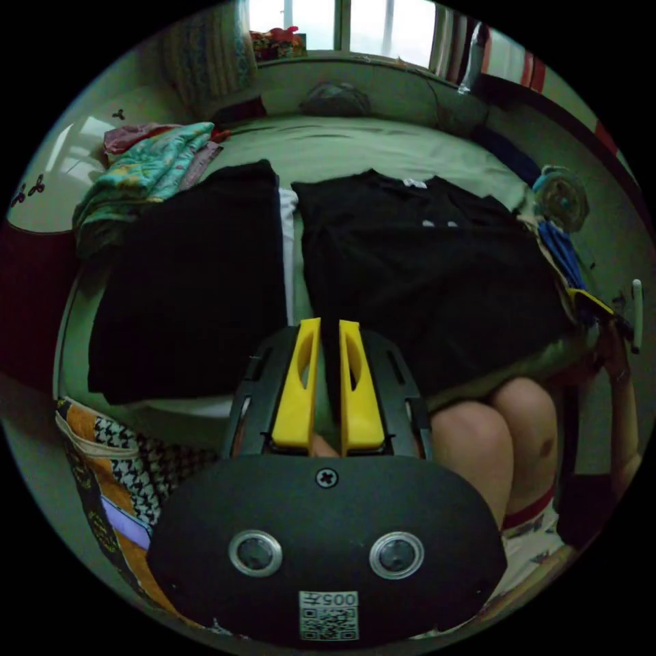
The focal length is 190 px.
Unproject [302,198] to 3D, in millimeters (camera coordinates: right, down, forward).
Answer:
(-67, -300, 363)

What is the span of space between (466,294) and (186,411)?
0.548 meters

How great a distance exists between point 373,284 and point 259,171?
0.305m

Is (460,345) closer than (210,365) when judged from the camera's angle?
No

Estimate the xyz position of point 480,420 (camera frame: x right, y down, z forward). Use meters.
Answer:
(0.250, 0.147, 0.244)

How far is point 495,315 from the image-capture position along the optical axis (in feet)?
1.057

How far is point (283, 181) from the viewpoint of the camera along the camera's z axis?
0.427 meters

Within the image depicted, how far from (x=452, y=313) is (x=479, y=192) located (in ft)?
1.985

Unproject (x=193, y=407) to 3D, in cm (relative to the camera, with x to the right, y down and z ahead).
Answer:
(-21.0, 11.3, 23.0)

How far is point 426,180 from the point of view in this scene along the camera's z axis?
1.491ft

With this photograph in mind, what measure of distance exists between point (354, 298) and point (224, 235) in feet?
0.764

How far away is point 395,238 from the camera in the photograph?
1.154 feet

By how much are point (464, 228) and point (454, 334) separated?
1.024 ft

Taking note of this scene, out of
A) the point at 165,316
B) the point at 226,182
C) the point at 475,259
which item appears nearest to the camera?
the point at 165,316

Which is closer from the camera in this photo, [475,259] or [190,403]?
[190,403]

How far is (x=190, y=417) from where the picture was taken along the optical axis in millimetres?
238

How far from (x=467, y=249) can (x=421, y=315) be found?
24.6cm

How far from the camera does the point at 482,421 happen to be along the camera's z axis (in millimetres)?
242

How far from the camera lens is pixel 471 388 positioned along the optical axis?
29.5 cm

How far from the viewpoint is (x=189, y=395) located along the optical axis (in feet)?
0.736

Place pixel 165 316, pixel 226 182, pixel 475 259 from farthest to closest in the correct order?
pixel 475 259, pixel 226 182, pixel 165 316

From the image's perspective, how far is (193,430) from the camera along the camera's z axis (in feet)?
0.822

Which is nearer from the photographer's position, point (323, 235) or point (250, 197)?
point (250, 197)
